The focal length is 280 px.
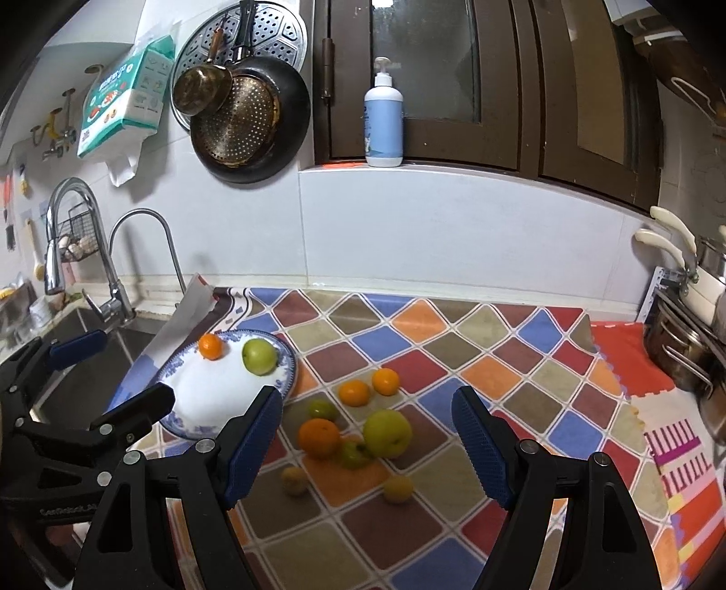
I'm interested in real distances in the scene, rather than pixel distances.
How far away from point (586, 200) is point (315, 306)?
518 mm

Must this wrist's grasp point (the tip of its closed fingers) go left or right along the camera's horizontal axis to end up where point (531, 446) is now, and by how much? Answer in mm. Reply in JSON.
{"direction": "right", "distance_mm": 50}

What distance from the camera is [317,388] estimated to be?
1.122 feet

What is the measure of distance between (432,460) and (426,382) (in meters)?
0.114

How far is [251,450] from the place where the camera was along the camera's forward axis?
0.256 ft

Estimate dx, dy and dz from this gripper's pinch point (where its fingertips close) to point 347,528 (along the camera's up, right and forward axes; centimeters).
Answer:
(-15.3, -1.8, 6.3)

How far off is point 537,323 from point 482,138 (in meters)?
0.333

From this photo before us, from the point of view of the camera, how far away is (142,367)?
354mm

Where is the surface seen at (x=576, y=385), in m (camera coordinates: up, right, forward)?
(-0.107, 0.308, 0.318)

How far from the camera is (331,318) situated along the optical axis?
0.477m

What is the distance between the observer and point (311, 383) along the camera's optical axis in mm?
349

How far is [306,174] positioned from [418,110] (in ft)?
0.735

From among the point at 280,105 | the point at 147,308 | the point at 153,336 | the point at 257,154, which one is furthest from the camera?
the point at 147,308

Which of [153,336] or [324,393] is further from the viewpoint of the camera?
[153,336]

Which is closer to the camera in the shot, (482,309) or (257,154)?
(257,154)

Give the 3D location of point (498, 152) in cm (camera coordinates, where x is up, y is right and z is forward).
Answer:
(27.7, 22.8, 38.9)

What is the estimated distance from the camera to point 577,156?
1.150ft

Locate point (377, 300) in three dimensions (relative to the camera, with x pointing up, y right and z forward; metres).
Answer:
(0.020, 0.017, 0.460)

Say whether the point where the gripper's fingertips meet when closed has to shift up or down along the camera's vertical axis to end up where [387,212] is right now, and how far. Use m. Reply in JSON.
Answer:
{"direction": "up", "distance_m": 0.192}

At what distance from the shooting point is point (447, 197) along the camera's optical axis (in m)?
0.388

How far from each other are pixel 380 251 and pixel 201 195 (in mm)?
359

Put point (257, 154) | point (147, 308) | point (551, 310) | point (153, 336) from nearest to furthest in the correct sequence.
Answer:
point (257, 154) < point (551, 310) < point (153, 336) < point (147, 308)

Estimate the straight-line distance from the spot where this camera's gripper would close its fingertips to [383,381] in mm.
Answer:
199

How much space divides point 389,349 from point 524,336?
23.5 cm

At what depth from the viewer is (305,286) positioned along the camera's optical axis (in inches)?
19.45

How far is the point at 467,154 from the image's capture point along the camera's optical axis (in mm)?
404

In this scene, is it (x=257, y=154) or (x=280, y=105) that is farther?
(x=257, y=154)
